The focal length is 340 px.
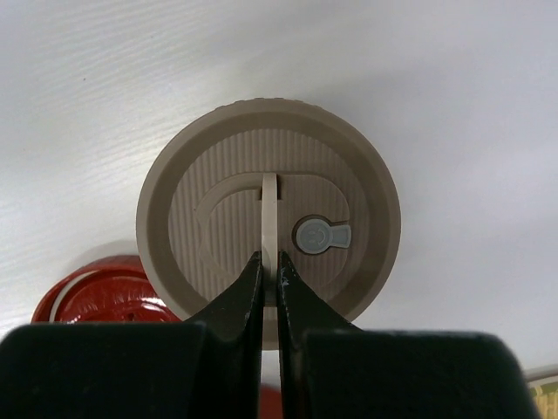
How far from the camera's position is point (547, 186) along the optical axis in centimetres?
21.0

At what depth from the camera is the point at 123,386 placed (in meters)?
0.031

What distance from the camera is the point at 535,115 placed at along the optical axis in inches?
7.85

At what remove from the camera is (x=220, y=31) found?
185mm

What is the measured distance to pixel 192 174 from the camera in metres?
0.148

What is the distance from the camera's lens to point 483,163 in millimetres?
205

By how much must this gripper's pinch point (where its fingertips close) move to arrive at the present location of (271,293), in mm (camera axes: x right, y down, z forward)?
(2, 4, -46)

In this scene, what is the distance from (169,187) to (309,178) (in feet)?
0.199

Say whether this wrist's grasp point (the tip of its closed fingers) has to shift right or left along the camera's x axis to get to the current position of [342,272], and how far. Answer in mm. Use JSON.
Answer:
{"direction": "right", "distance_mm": 32}

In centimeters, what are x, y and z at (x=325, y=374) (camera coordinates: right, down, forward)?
(0.4, 1.5, 3.2)

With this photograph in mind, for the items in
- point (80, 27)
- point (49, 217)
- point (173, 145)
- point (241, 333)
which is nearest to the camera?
point (241, 333)

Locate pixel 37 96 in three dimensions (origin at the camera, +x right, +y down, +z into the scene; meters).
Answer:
(-0.136, -0.065, 0.190)

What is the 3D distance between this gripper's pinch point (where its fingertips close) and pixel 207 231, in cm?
3.0

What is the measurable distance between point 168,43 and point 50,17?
6.4 cm

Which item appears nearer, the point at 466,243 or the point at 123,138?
the point at 123,138

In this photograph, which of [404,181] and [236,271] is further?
[404,181]

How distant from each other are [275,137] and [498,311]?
0.199 metres

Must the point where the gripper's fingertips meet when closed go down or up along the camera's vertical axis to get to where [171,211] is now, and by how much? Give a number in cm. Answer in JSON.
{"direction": "up", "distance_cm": 2.1}

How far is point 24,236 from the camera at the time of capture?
209 millimetres

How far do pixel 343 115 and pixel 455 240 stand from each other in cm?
10.7

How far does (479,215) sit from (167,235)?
18.6 cm

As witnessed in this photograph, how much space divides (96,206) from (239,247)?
0.360 ft

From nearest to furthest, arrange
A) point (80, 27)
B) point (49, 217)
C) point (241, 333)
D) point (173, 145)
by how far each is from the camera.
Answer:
point (241, 333), point (173, 145), point (80, 27), point (49, 217)

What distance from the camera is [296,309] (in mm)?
86

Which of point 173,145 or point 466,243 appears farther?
point 466,243

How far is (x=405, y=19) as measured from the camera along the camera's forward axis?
0.186 meters

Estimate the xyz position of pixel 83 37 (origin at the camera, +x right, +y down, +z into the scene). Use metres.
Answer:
(-0.106, -0.095, 0.184)
